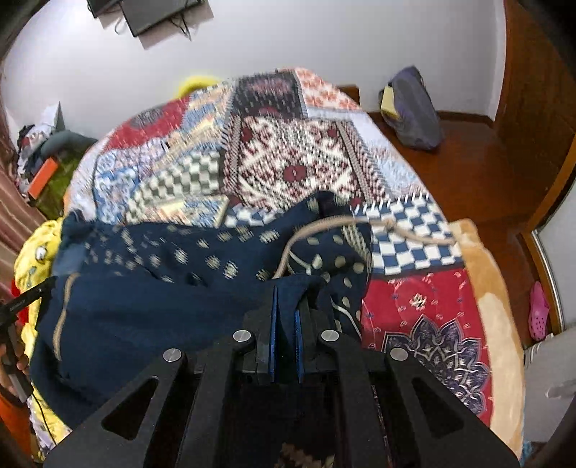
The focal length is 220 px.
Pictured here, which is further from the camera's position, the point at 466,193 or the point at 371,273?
the point at 466,193

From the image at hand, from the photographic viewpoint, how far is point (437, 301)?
144mm

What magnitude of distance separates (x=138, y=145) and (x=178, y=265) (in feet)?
1.47

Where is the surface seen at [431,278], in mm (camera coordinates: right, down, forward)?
(129, 34, 158)

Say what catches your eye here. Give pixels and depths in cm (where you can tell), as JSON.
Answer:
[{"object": "beige cord", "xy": [344, 220]}, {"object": "bedspread", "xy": [295, 155], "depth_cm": 33.1}, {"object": "dark bag", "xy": [414, 108], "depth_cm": 86.0}, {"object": "pink shoe", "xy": [538, 310]}]

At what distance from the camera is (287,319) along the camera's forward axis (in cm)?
9.7

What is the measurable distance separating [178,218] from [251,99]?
0.30 metres

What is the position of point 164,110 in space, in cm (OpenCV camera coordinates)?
(-31.7, -34.6, 46.3)

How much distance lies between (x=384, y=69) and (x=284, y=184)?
3.923 ft

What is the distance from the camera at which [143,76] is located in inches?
31.26

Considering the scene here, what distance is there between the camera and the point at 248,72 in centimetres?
90.9

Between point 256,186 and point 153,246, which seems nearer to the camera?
point 153,246

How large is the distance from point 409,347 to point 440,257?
0.298 feet

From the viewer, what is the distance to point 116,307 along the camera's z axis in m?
0.12

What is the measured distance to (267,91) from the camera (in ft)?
1.29

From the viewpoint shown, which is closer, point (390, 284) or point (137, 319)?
point (137, 319)

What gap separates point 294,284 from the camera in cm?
11.1

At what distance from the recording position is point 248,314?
9.2 cm
